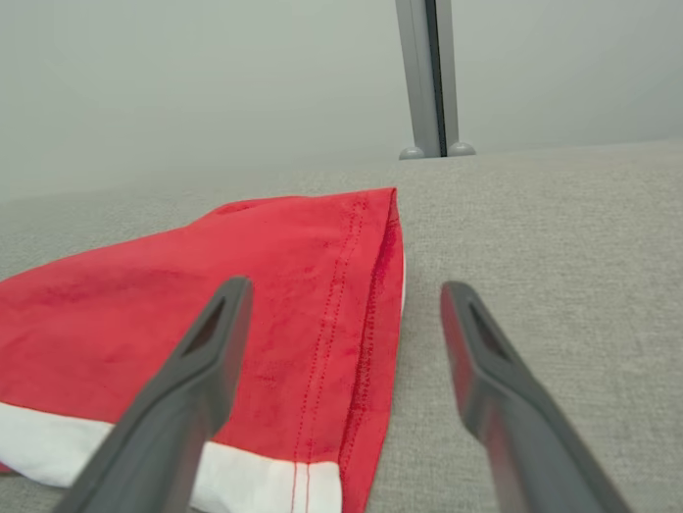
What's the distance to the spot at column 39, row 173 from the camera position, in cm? In this image, the depth of the spot at column 39, row 173 is roughly 93.5 cm.
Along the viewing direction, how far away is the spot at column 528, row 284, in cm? The distance from the camera to the spot at column 528, row 284 is 25.0 cm.
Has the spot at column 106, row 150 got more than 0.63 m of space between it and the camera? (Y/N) Y.
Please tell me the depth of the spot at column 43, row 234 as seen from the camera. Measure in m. The camera is separated from the spot at column 43, row 234 by 0.448 m.
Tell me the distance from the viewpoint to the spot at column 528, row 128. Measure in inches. Measured from the camera, the spot at column 528, row 128 is 25.9 in away.
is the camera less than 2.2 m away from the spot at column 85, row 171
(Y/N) Y.
